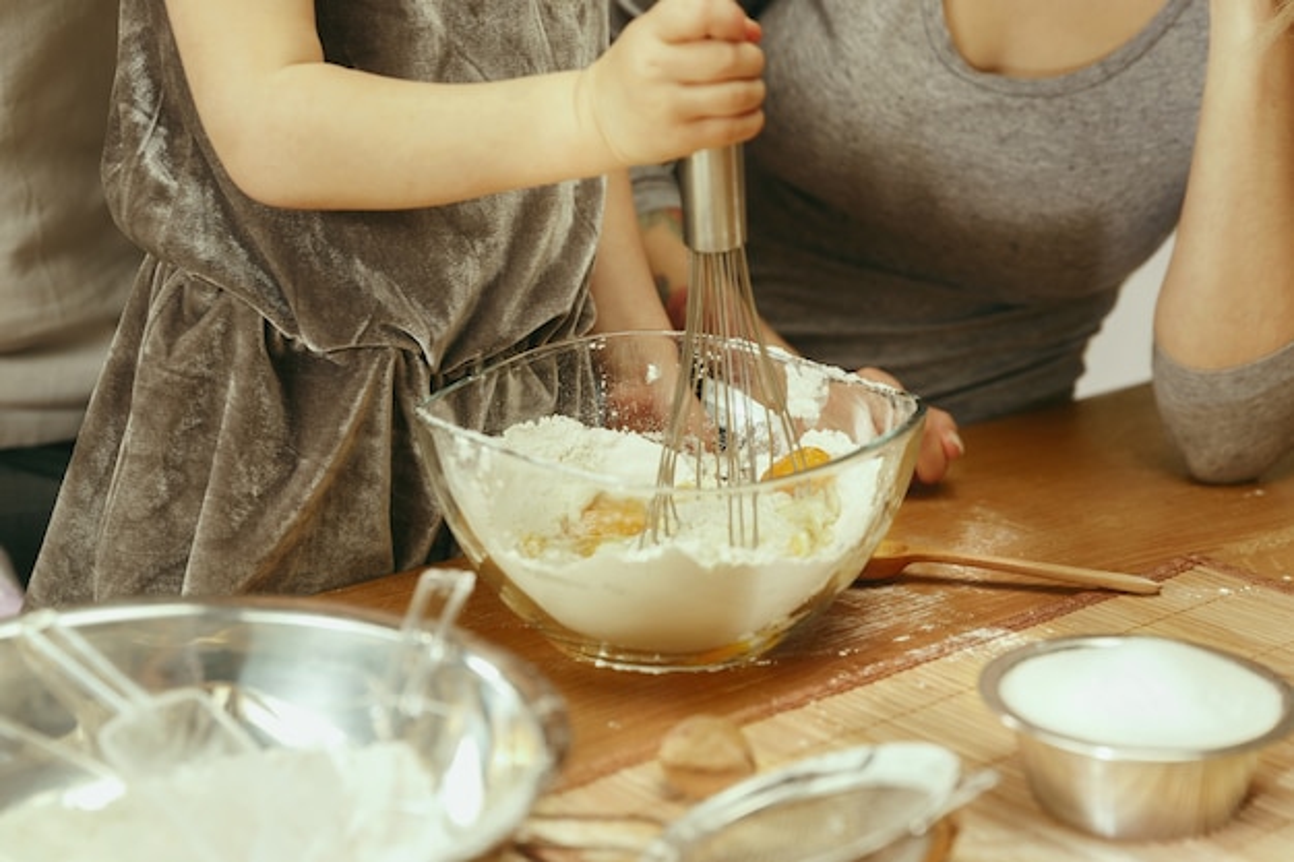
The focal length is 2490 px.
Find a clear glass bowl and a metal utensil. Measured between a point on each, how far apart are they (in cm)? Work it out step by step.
Clear glass bowl: pixel (600, 499), depth ~ 114.4 cm
Metal utensil: pixel (722, 358), depth ~ 123.5 cm
Gap in the image plane ~ 8.9 cm
Depth gap = 123.5 - 114.4 = 9.1 cm
Total distance = sqrt(gap in the image plane**2 + depth gap**2) = sqrt(8.9**2 + 9.1**2) = 12.7 cm
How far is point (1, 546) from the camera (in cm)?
141.0
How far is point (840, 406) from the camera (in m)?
1.274
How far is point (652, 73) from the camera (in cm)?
109.3
